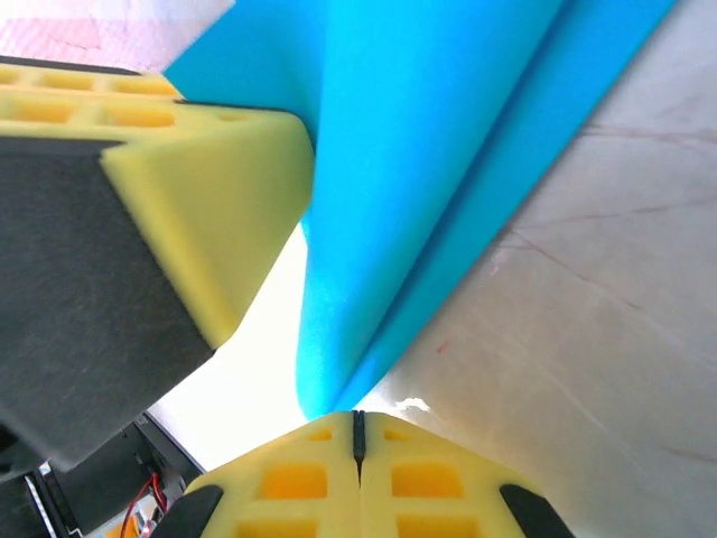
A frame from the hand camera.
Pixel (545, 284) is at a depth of 63 mm.
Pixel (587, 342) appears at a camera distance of 62 mm.
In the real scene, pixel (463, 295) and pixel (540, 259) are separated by 16 mm, point to point.
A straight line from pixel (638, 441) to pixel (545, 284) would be 25 mm long.
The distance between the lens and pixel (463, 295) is 75 mm.
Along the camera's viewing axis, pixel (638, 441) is 61 mm out.
